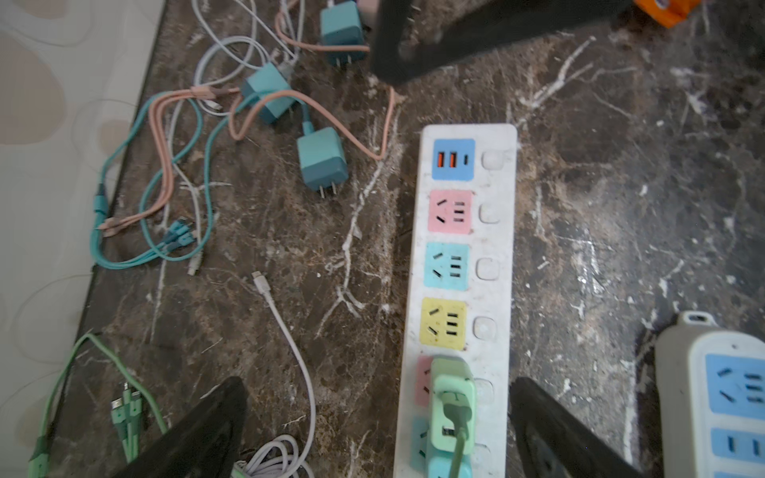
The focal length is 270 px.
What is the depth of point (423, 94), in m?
0.272
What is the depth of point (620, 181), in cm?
22.5
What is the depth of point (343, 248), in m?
0.266
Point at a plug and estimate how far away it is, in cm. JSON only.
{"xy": [341, 20], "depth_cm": 27.3}
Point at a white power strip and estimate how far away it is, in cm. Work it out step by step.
Location: (460, 273)
Edges: (408, 298), (511, 303)
Apparent span = √((511 − 408)² + (303 − 298)²) = 103 px
Physical span ≈ 7.7 cm
Distance from the camera = focal length × physical span / apparent span = 270 × 7.7 / 103 = 20.2 cm
